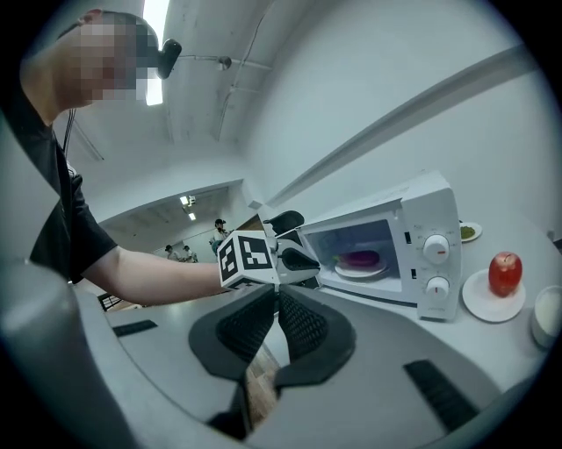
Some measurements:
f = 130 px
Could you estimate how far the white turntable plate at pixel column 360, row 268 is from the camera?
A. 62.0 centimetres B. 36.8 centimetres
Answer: B. 36.8 centimetres
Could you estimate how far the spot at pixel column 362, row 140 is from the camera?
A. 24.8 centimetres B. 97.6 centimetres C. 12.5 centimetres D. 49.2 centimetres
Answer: B. 97.6 centimetres
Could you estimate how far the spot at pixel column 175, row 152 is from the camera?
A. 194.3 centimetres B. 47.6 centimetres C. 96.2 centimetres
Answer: A. 194.3 centimetres
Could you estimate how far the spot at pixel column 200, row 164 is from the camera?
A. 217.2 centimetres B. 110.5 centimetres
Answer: A. 217.2 centimetres
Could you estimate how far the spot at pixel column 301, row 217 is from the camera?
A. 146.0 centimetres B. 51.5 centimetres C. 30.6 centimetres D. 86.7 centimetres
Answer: D. 86.7 centimetres
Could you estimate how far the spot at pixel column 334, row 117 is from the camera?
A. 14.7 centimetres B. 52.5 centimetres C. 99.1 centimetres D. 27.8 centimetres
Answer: C. 99.1 centimetres
